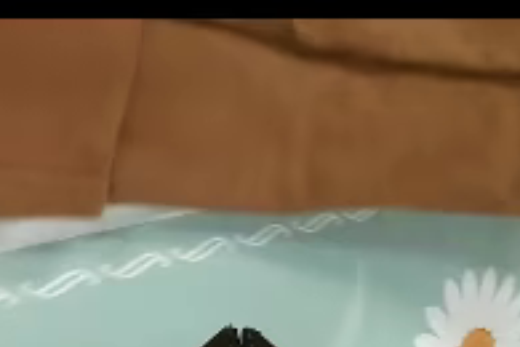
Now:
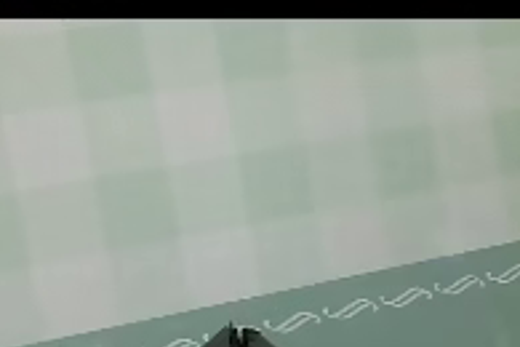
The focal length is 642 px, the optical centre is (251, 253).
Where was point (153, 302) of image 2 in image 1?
out of view
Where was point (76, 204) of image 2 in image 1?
out of view
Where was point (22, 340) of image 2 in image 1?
out of view
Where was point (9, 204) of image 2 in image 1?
out of view
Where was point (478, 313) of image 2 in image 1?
[334, 255]
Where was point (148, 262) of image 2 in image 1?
out of view
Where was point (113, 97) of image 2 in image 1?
out of view
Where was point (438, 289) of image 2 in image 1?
[296, 228]
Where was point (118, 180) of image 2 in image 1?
out of view
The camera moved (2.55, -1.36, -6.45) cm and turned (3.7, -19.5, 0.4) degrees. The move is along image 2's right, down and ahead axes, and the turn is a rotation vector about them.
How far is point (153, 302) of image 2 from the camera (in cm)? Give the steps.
In image 1: out of view, so can't triangulate
Depth by eye ≈ 33.7 cm
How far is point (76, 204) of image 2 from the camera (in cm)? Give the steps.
In image 1: out of view, so can't triangulate
Depth by eye ≈ 32.8 cm
